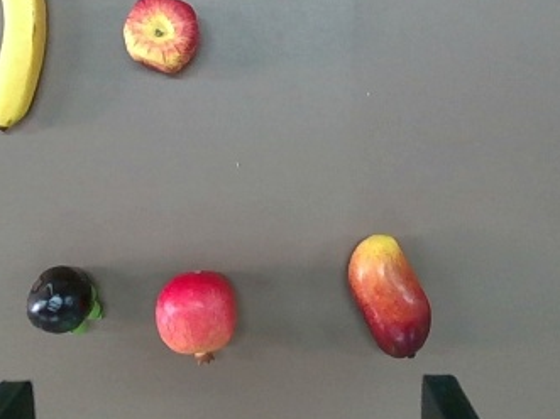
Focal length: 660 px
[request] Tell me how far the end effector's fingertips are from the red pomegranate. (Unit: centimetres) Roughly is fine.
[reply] Approx. 45 cm.
